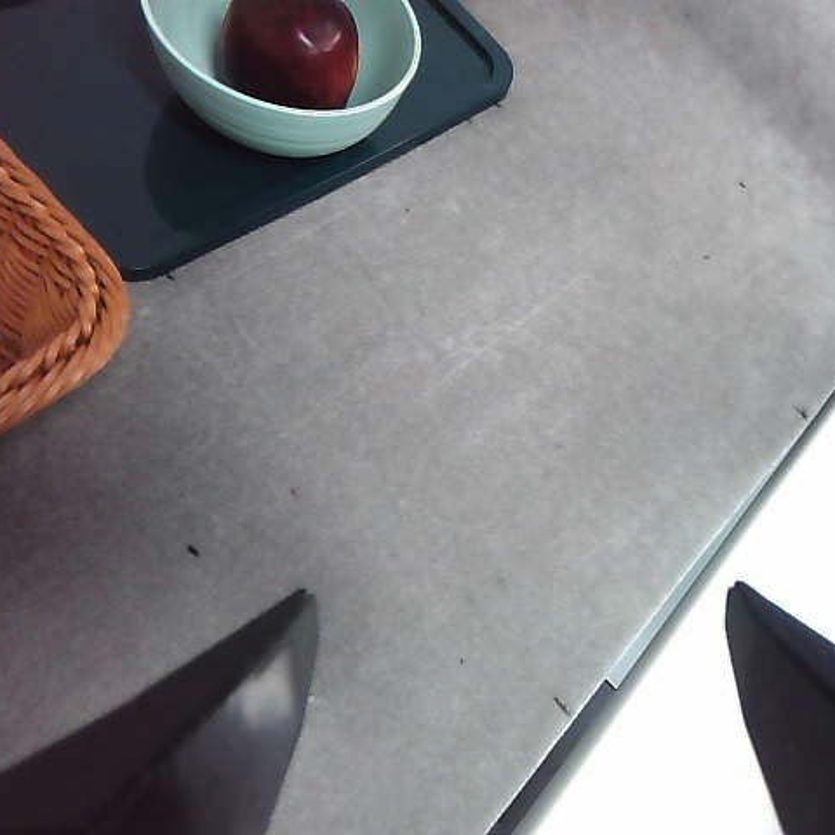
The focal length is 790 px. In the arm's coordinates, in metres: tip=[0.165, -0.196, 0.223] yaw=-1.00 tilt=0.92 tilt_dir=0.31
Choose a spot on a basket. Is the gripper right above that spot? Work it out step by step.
Basket: pixel (16, 296)
Going straight down, the gripper lands at: (357, 763)
Gap right in the picture ≈ -0.143 m
Gap up in the picture ≈ 0.146 m
Picture right, in the arm's axes = (cos(yaw), sin(yaw)) = (cos(-1.00), sin(-1.00)) = (0.540, -0.841)
Picture up, in the arm's axes = (-sin(yaw), cos(yaw)) = (0.841, 0.540)
Move = gap right × picture right + gap up × picture up = -0.143 × (0.540, -0.841) + 0.146 × (0.841, 0.540) = (0.046, 0.199) m
Goal = tip + move = (0.165, -0.196) + (0.046, 0.199) = (0.211, 0.003) m
Length of the move = √(0.046² + 0.199²) = 0.204 m
Lined up (within 0.02 m)? 0.204 ≥ 0.02, so no
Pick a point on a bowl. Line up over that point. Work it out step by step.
Bowl: pixel (329, 127)
Going straight down, the gripper lands at: (357, 763)
Gap right in the picture ≈ -0.044 m
Gap up in the picture ≈ 0.247 m
Picture right, in the arm's axes = (cos(yaw), sin(yaw)) = (cos(-1.00), sin(-1.00)) = (0.540, -0.841)
Picture up, in the arm's axes = (-sin(yaw), cos(yaw)) = (0.841, 0.540)
Move = gap right × picture right + gap up × picture up = -0.044 × (0.540, -0.841) + 0.247 × (0.841, 0.540) = (0.184, 0.170) m
Goal = tip + move = (0.165, -0.196) + (0.184, 0.170) = (0.349, -0.026) m
Length of the move = √(0.184² + 0.170²) = 0.251 m
Lined up to begin with (within 0.02 m)? 0.251 ≥ 0.02, so no
